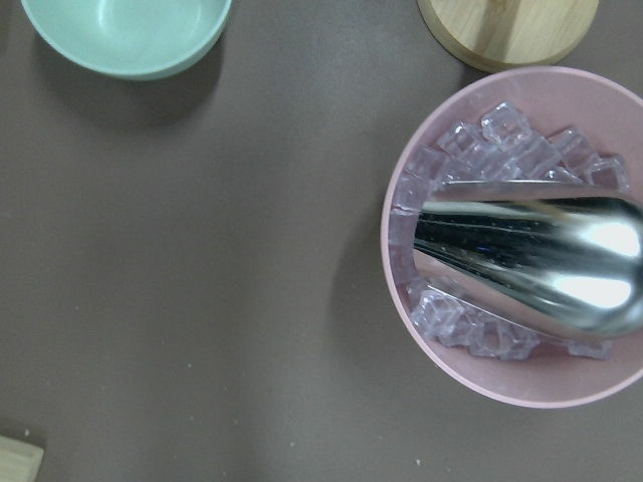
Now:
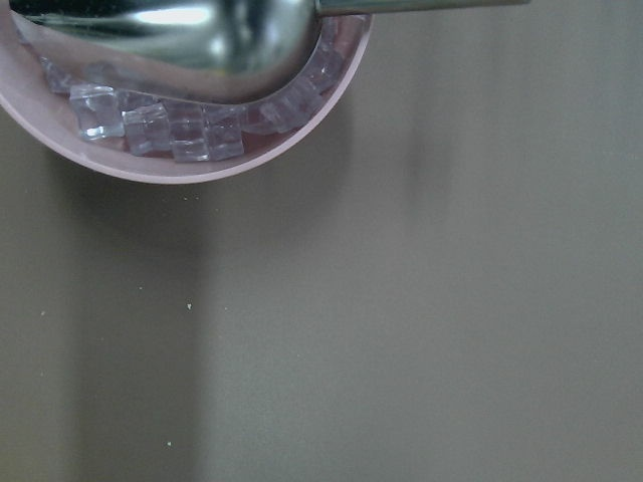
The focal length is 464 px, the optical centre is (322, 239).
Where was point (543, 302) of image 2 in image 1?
out of view
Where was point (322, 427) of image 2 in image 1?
out of view
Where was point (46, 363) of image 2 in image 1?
[204, 420]
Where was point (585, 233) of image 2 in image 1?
out of view
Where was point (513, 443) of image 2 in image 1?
out of view
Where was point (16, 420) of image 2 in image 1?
[165, 467]
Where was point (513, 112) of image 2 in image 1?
out of view
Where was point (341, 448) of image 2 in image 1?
out of view
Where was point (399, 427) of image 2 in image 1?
out of view
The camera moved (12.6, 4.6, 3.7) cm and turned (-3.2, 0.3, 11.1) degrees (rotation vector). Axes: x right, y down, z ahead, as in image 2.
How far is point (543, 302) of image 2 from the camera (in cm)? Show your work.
Match in image 1: out of view, so can't triangulate
Estimated depth ≈ 34.1 cm
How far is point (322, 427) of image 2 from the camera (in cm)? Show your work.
Match in image 1: out of view, so can't triangulate
Estimated depth ≈ 33.5 cm
